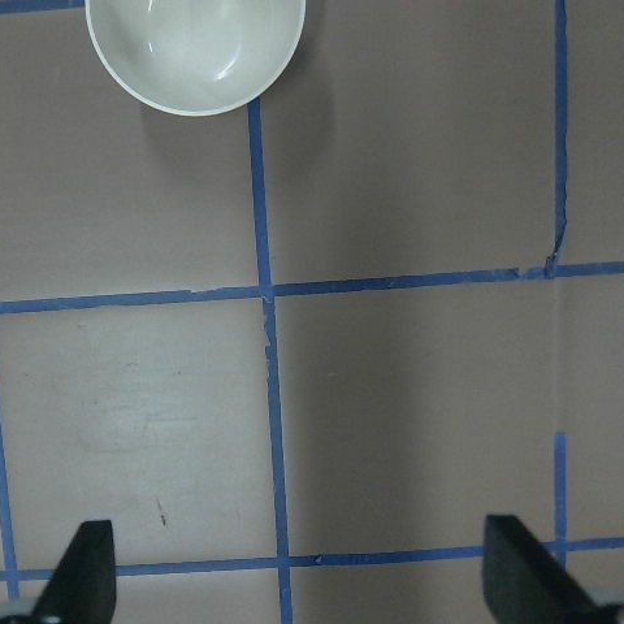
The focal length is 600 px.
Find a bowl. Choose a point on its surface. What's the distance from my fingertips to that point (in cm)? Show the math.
Where the fingertips would meet: pixel (294, 530), depth ≈ 16.0 cm
Bowl: pixel (195, 44), depth ≈ 47.0 cm
Ahead = object depth − fingertip depth = 47.0 − 16.0 = 31.0 cm
Right of the fingertips ≈ -5.3 cm
Down from the fingertips ≈ -26.8 cm
Straight-line distance = √(ahead² + right² + down²) = √(31.0² + (-5.3)² + (-26.8)²) = 41.3 cm
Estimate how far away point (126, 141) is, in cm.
48.7
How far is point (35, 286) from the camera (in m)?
0.502
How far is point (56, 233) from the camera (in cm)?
49.6
